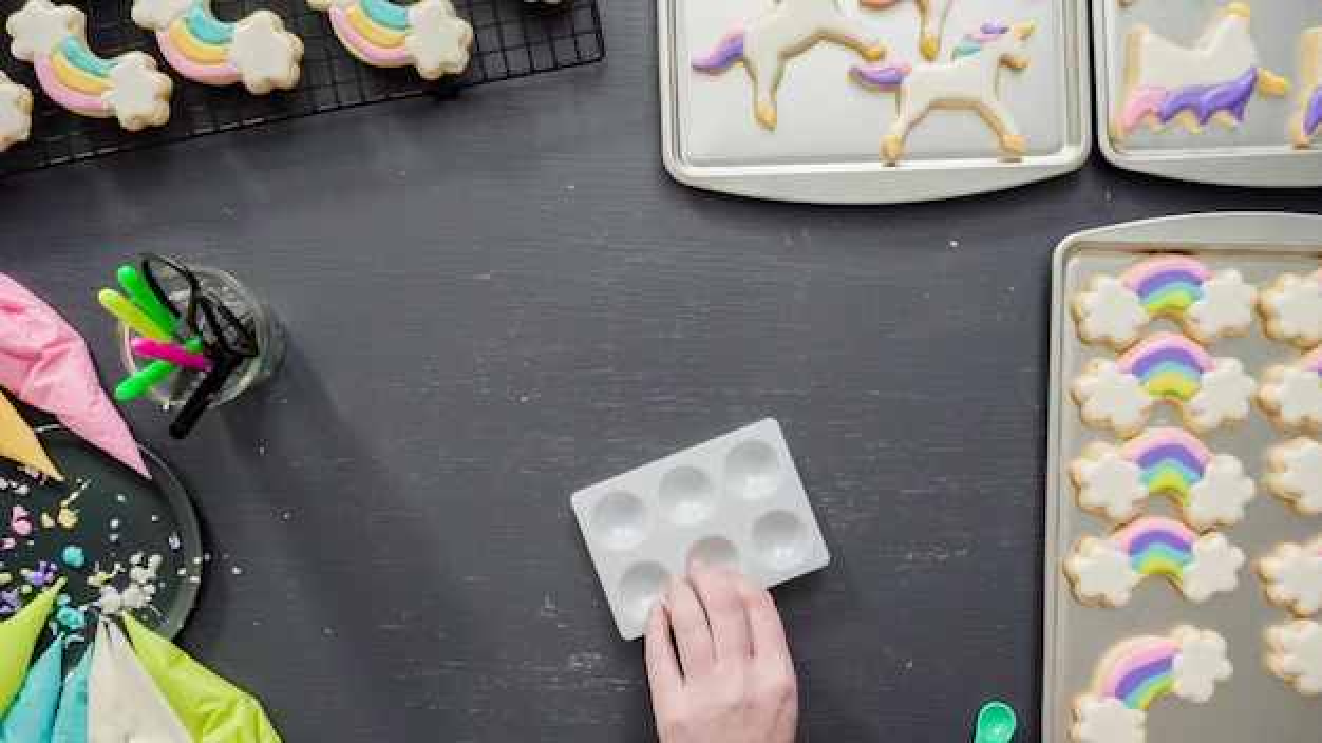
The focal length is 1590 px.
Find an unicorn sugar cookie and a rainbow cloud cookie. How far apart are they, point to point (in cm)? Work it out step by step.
Unicorn sugar cookie: at (953, 85), depth ≈ 89.4 cm
Rainbow cloud cookie: at (1164, 296), depth ≈ 89.7 cm
Offset across the image ≈ 16.8 cm
Depth offset = 89.7 − 89.4 = 0.3 cm
Distance = √(offset across the image² + depth offset²) = √(16.8² + 0.3²) = 16.8 cm
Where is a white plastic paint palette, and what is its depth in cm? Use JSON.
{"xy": [700, 520], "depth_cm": 89.7}
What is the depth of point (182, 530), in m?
0.90
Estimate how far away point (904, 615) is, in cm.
91.3
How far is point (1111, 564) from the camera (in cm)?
89.7
